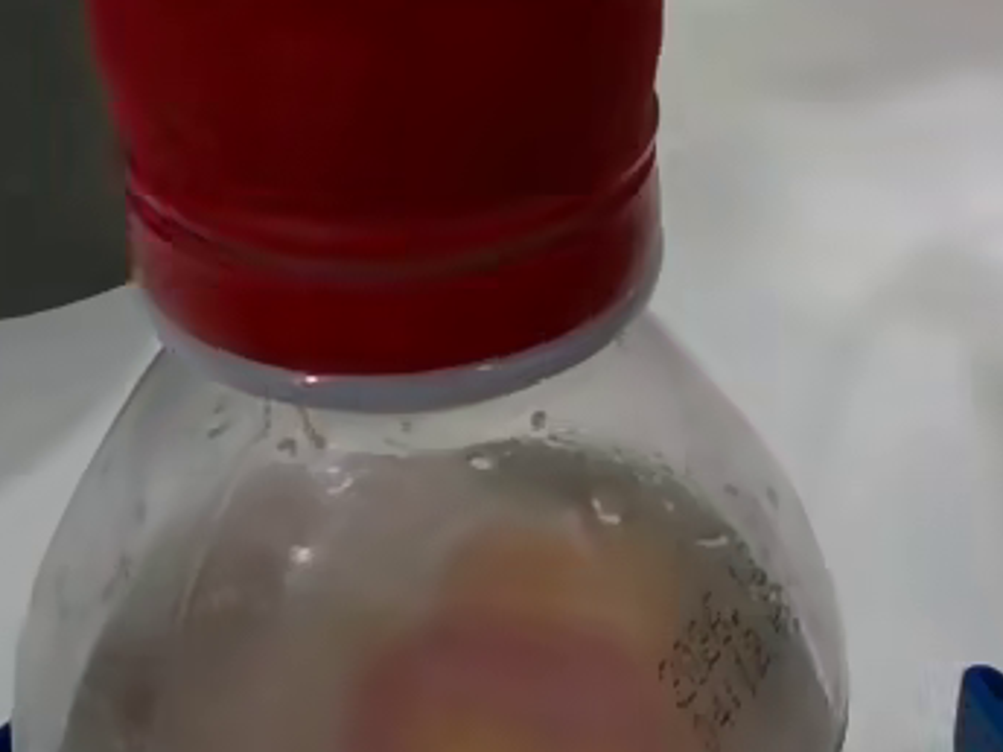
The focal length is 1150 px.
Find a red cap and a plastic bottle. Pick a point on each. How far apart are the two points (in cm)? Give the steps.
Red cap: pixel (421, 80), depth ≈ 5.2 cm
Plastic bottle: pixel (430, 715), depth ≈ 7.0 cm
Gap across the image ≈ 3.4 cm
Depth gap = 7.0 − 5.2 = 1.8 cm
Straight-line distance = √(gap across the image² + depth gap²) = √(3.4² + 1.8²) = 3.8 cm
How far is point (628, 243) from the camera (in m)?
0.066
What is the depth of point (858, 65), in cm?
54.0
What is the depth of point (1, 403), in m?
0.349
